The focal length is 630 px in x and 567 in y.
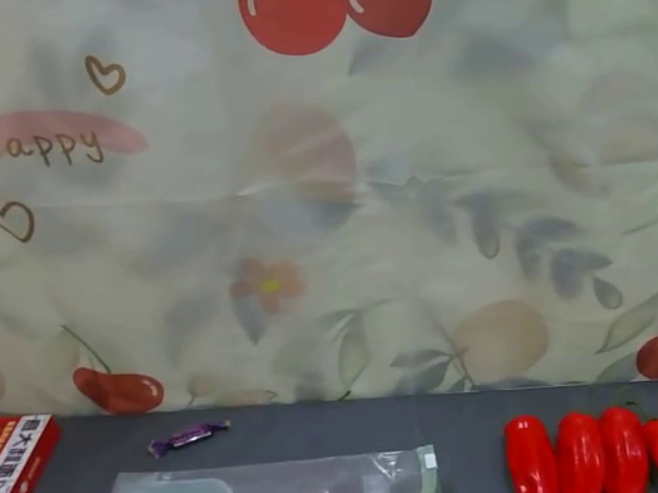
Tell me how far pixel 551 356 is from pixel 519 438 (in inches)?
5.07

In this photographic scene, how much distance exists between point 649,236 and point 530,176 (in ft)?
0.47

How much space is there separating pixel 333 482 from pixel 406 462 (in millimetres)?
74

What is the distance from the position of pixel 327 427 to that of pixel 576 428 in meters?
0.26

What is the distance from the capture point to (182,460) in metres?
0.64

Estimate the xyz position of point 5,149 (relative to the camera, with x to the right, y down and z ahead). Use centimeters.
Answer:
(-26.2, -8.5, 53.1)

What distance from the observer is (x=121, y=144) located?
20.64 inches

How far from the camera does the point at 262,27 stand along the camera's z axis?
496 mm

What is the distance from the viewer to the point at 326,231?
0.59 meters

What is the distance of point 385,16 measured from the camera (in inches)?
19.21

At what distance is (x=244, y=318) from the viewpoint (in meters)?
0.64

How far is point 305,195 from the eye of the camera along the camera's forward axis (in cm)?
56.5

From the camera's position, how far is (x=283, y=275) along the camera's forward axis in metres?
0.60

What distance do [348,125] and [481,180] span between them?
0.426 feet

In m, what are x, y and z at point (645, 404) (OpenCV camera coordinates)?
(0.338, 0.186, 0.641)

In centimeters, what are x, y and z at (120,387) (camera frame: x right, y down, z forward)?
(-23.6, 17.7, 69.7)

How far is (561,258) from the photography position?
2.008 feet
